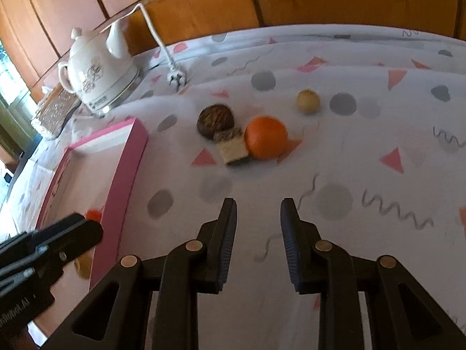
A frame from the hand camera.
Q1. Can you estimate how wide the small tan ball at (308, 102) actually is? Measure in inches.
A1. about 1.0 in

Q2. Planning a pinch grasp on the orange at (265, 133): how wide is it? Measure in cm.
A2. about 3.7 cm

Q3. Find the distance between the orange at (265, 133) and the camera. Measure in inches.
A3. about 7.2 in

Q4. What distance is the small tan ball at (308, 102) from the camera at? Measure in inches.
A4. about 8.6 in

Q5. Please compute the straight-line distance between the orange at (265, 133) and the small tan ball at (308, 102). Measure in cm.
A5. about 6.8 cm

